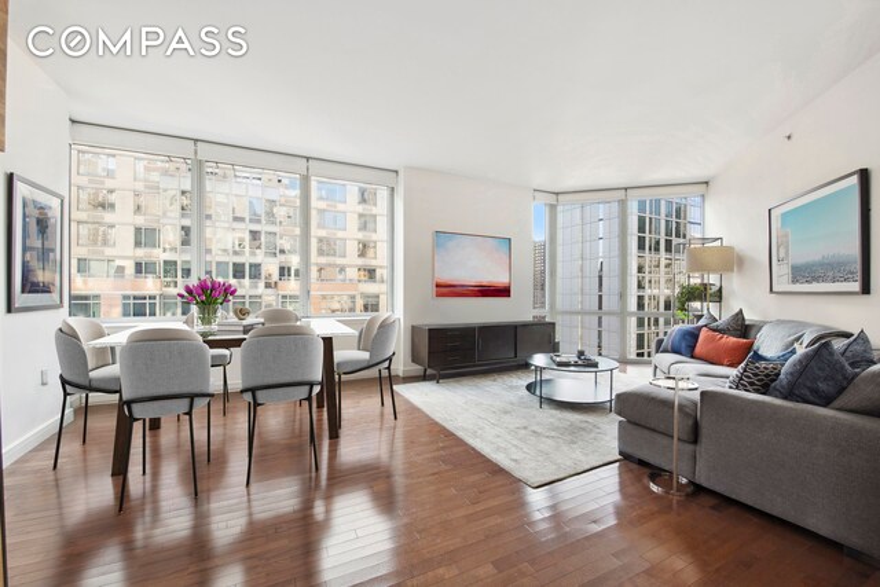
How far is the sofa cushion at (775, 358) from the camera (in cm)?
250.0
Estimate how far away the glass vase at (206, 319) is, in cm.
288.3
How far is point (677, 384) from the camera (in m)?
2.164
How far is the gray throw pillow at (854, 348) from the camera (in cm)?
203.0
